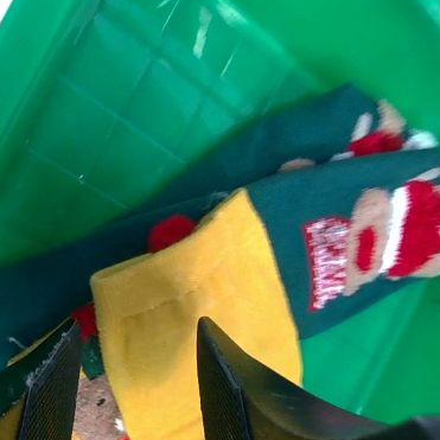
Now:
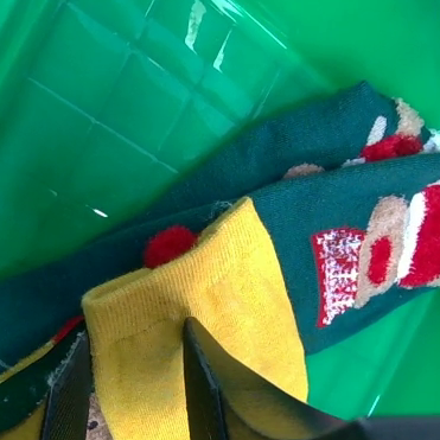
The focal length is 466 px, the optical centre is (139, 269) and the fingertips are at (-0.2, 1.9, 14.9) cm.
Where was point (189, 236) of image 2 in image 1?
[188, 224]
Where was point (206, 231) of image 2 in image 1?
[204, 219]
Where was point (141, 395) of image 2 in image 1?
[146, 369]
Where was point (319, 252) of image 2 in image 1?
[309, 239]
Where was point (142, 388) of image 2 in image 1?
[147, 363]
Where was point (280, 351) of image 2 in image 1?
[274, 333]
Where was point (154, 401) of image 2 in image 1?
[158, 375]
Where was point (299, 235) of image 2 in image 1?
[291, 224]
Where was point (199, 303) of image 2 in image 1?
[199, 285]
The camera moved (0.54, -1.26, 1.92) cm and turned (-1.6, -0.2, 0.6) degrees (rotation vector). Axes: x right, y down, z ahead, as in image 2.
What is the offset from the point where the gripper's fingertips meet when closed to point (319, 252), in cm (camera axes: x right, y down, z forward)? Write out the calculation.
Same point in image 1: (309, 239)
Lens distortion: small
Corrected for the turn = (309, 239) rotated by (1.6, 0.2, -0.6) degrees = (311, 224)
Shift in y = 224 - 252 = -28 px
Pixels from centre = 224 - 269 = -45 px
Depth = (focal length * move down - pixels from centre * move ahead) / shift = (466 * (-1.26) - (-45) * 1.92) / (-28) = (-587.16 - (-86.4)) / (-28) = -500.76 / (-28) = 17.9 cm
Right of the camera = (x - centre x) * depth / focal length = (319 - 139) * 17.9 / 466 = 6.9 cm
Down from the camera = (y - centre y) * depth / focal length = (252 - 269) * 17.9 / 466 = -0.7 cm
Offset = (right, down, depth) - fingertips = (6.9, -0.7, 17.9) - (-0.2, 1.9, 14.9) = (7.1, -2.6, 3.0) cm
Between the fingers? no
